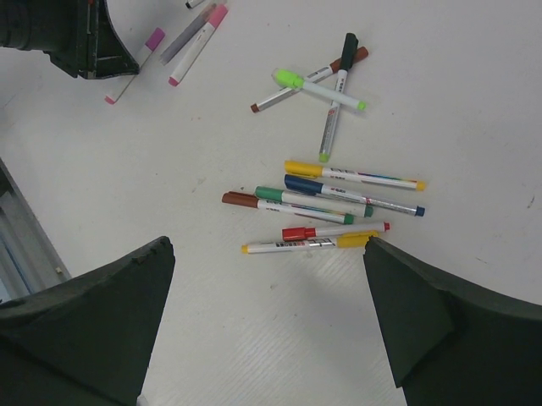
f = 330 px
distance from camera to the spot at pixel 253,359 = 32.9 centimetres
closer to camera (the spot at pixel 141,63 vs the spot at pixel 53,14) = the spot at pixel 53,14
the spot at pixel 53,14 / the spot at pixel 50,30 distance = 1.5 centimetres
